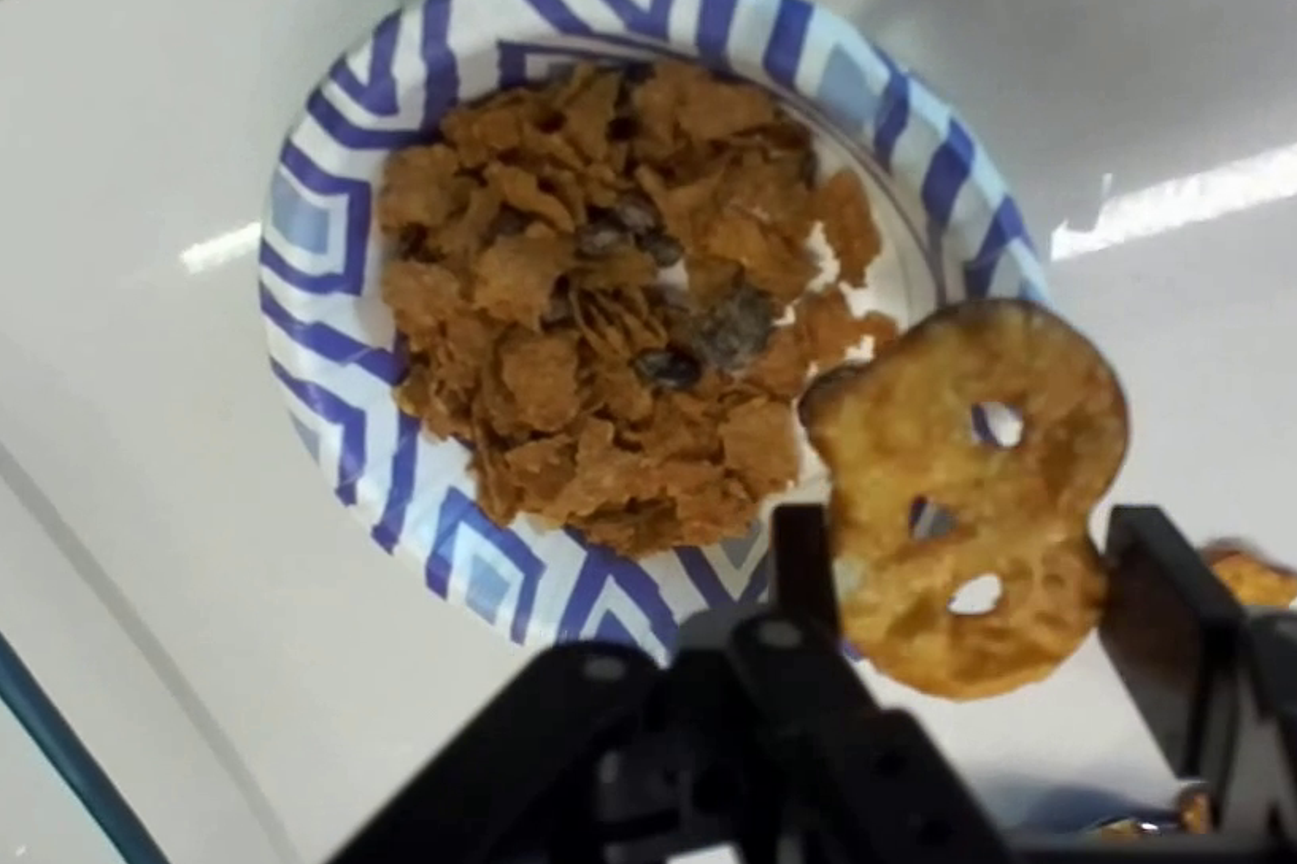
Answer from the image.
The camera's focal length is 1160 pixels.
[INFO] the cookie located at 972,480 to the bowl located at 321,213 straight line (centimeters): 13
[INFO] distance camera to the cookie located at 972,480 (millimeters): 158
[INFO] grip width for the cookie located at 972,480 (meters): 0.04
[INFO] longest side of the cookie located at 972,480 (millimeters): 56
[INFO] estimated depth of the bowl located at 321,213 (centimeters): 21
